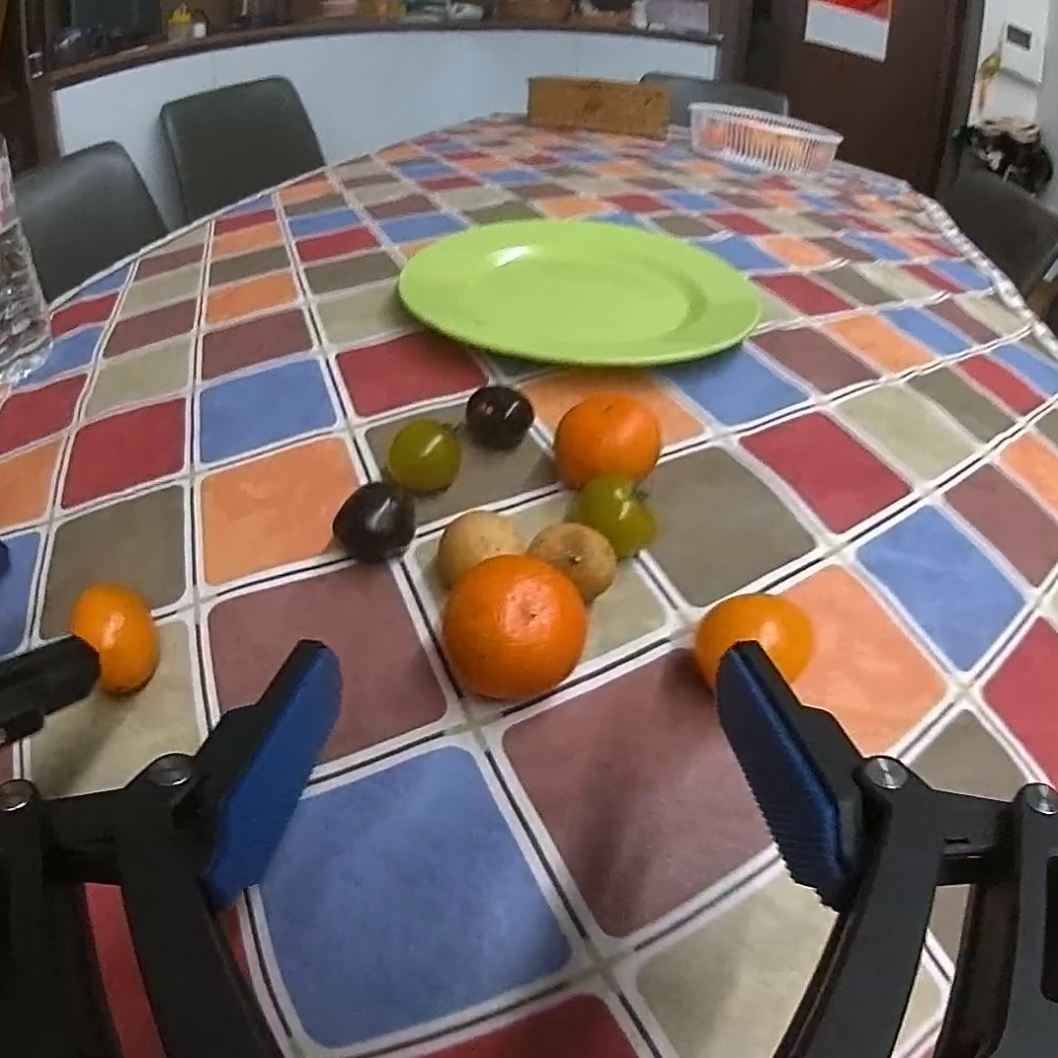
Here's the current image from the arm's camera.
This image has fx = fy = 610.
camera to the orange near (x=516, y=620) distance pls
[centimeters] Return JSON.
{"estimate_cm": 15.3}

Would the orange near (x=516, y=620) make it through a 6.5cm-wide passage? Return JSON.
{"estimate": true}

Between the green plate near (x=548, y=290) and the white basket near (x=757, y=139), which is at greater depth? Return JSON.
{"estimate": "white basket"}

